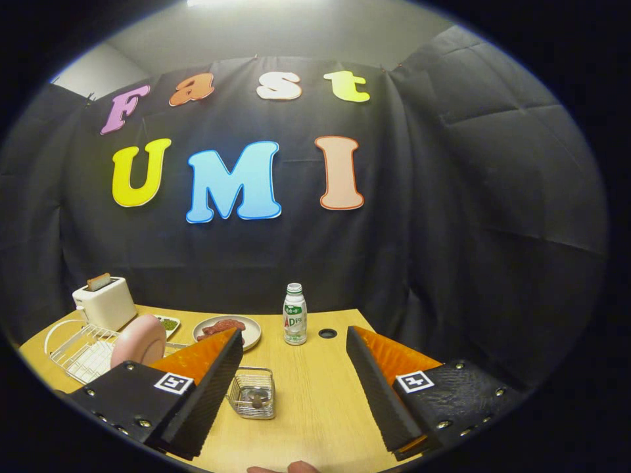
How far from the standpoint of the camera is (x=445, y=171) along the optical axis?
0.62 m

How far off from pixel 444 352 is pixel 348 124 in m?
1.05

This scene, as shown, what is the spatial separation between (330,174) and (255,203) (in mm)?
282

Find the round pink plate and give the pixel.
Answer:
[138,340]

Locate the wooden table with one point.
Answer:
(317,420)

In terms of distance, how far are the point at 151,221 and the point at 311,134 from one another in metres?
0.70

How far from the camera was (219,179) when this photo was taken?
26.31 inches

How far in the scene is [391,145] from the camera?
2.437ft

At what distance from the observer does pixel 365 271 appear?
0.78 meters

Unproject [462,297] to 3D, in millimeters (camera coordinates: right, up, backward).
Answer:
(497, -222, -570)

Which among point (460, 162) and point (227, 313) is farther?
point (227, 313)

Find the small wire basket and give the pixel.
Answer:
[253, 393]

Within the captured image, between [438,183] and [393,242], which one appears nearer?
[438,183]

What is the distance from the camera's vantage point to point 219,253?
68.5 cm

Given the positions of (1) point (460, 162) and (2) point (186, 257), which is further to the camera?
(2) point (186, 257)

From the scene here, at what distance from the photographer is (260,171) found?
0.68m

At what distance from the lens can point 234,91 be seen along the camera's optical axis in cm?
65.5

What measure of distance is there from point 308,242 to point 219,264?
0.32 meters

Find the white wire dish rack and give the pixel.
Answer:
(77, 351)

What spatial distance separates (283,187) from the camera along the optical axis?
693 mm

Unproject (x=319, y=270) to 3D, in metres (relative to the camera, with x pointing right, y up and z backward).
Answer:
(0.016, -0.137, -0.738)
